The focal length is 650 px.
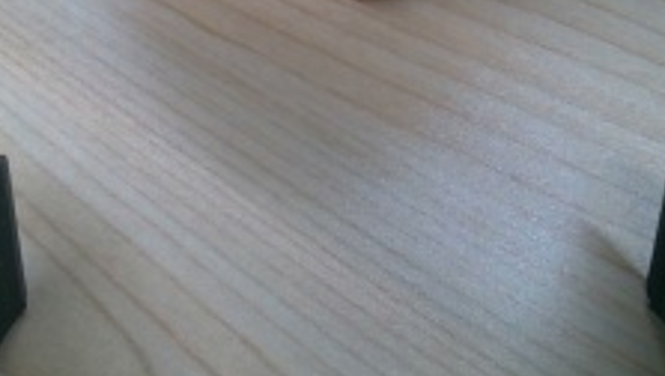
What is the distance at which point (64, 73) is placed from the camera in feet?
0.361

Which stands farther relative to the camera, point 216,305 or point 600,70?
point 600,70

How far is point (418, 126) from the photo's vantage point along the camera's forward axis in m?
0.111

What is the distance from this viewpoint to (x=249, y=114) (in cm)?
11.0

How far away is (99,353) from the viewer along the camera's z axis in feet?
0.308

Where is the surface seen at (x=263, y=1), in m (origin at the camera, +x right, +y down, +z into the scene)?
(-0.013, -0.035, 0.119)

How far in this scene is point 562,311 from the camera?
10.1cm

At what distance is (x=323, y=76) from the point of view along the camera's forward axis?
0.372ft

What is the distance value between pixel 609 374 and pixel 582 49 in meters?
0.056

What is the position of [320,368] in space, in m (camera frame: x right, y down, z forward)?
(-0.002, 0.026, 0.096)

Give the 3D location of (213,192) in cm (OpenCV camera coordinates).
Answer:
(-1.9, 0.1, 10.4)

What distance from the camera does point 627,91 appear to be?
117mm

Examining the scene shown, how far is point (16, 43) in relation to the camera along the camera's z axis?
112 millimetres

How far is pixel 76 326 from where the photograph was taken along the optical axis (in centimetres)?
9.5

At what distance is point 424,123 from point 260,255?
3.6cm

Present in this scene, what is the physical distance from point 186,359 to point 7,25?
0.069 m

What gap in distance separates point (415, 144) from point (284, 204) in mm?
24

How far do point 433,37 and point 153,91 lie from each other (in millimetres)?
51
